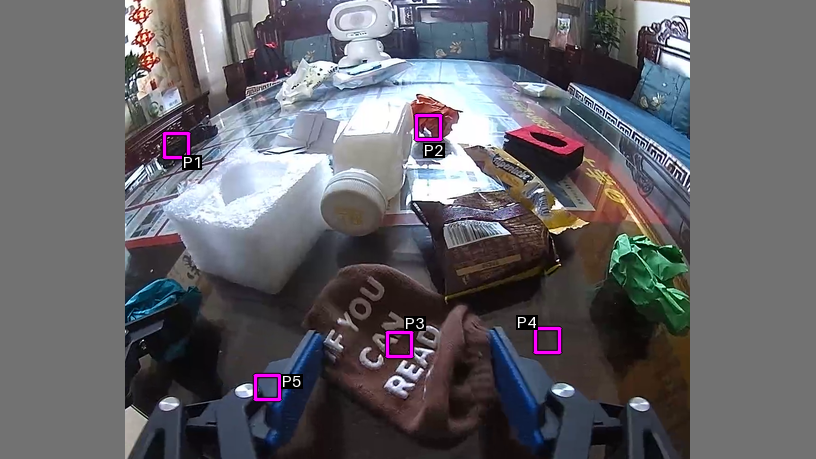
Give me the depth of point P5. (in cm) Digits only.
7.0
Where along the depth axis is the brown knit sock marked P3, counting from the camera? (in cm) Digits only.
11.8
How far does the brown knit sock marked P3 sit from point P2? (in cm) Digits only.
24.2
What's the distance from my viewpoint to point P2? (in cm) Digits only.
29.7
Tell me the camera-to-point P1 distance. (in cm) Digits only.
36.1
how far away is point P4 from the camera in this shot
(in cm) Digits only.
12.2
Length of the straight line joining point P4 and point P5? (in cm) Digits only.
12.5
